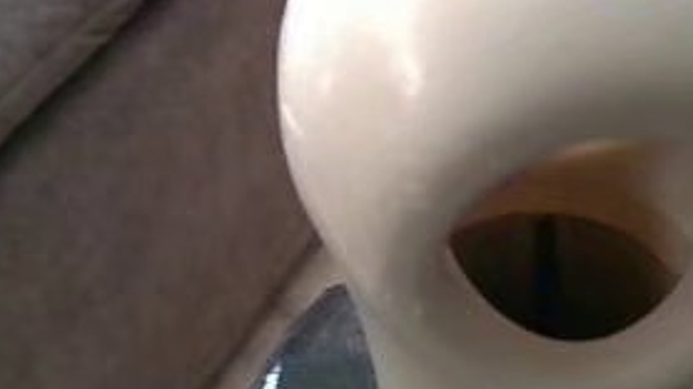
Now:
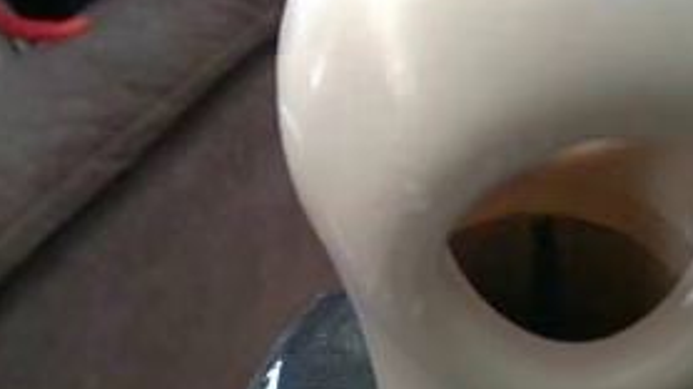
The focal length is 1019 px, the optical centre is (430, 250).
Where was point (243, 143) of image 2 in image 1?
[199, 29]
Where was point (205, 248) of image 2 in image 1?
[173, 123]
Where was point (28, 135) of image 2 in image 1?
[14, 18]
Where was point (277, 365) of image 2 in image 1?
on the gripper
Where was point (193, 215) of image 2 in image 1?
[161, 92]
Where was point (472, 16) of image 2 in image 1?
moved
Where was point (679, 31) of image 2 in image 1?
moved
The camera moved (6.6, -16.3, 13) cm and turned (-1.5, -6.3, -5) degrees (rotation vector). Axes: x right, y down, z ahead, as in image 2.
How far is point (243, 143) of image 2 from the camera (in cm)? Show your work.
Match in image 1: (199, 29)
Lens distortion: small
With the camera's turn undone = (199, 29) rotated by (1.5, 6.3, 5) degrees = (334, -9)
Shift in y = -9 − 143 = -152 px
Pixels from centre = -9 − 250 = -259 px
Depth = (focal length × move down − pixels from centre × move ahead) / shift = (1019 × (-16.3) − (-259) × 13) / (-152) = (-16609.7 − (-3367)) / (-152) = -13242.7 / (-152) = 87.1 cm
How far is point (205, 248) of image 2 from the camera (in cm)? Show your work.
Match in image 1: (173, 123)
Lens distortion: small
With the camera's turn undone = (173, 123) rotated by (1.5, 6.3, 5) degrees = (301, 82)
Shift in y = 82 − 248 = -166 px
Pixels from centre = 82 − 250 = -168 px
Depth = (focal length × move down − pixels from centre × move ahead) / shift = (1019 × (-16.3) − (-168) × 13) / (-166) = (-16609.7 − (-2184)) / (-166) = -14425.7 / (-166) = 86.9 cm
